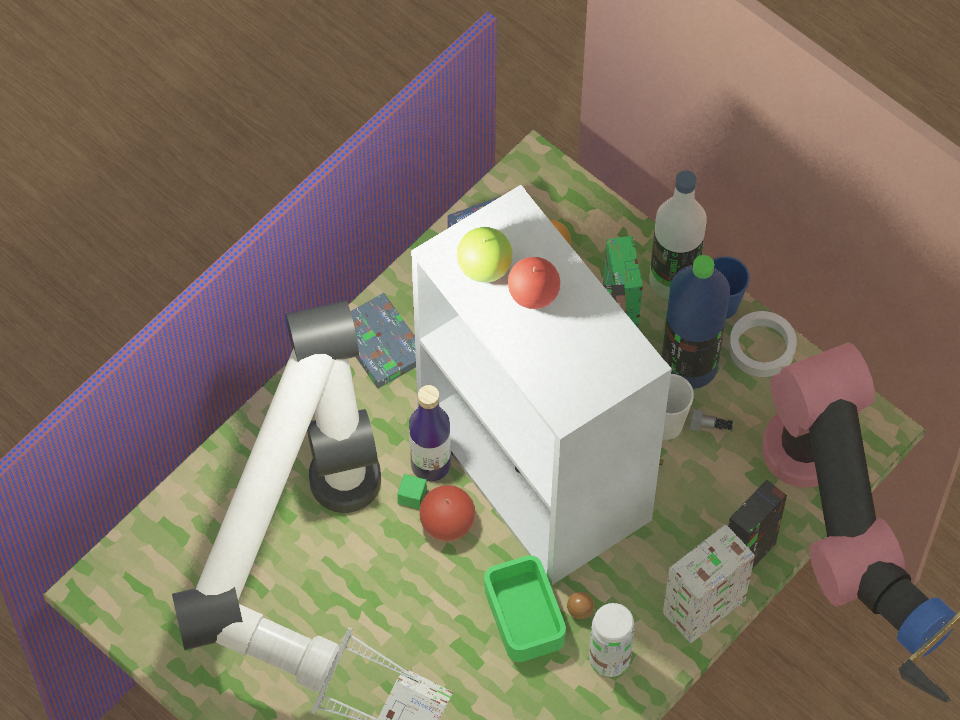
viewer distance to pixel (472,519): 14.1 feet
the bottle @ (429,437) depth (from camera): 13.9 feet
Distance (the box @ (383,341), the bottle @ (429,437)): 0.9 feet
Distance (pixel (948,594), pixel (400,333)): 4.2 feet
greater camera distance (pixel (131,607), pixel (948,594)): pixel (948,594)
proximity winner pixel (525,199) vs pixel (555,158): pixel (525,199)
